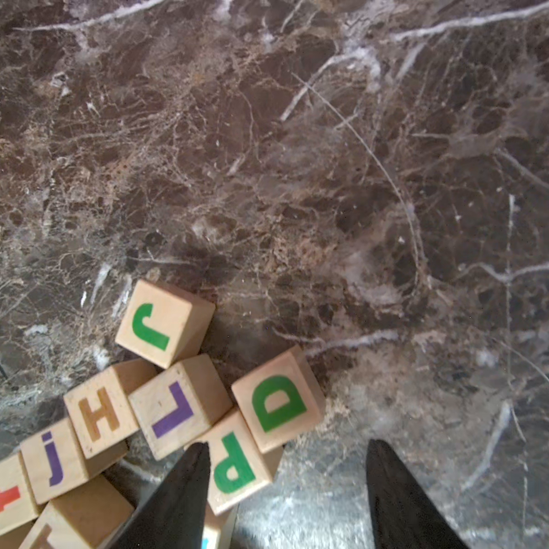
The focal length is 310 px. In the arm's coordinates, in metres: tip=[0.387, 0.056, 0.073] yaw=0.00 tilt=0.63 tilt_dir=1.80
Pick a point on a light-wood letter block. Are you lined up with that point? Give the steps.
Light-wood letter block: pixel (279, 395)
Spot straight below the gripper: (297, 427)
Offset right in the image ~ -0.007 m
Offset up in the image ~ 0.011 m
Image right, in the arm's axes = (cos(yaw), sin(yaw)) = (cos(0.00), sin(0.00)) = (1.000, 0.000)
Image up, in the arm's axes = (-sin(yaw), cos(yaw)) = (0.000, 1.000)
Move = offset right * image right + offset up * image up = -0.007 * (1.000, 0.000) + 0.011 * (0.000, 1.000) = (-0.007, 0.011) m
Target = tip + move = (0.387, 0.056) + (-0.007, 0.011) = (0.380, 0.067) m
Distance to move = sqrt((-0.007)**2 + 0.011**2) = 0.013 m
Lined up (within 0.02 m)? 0.013 < 0.02, so yes
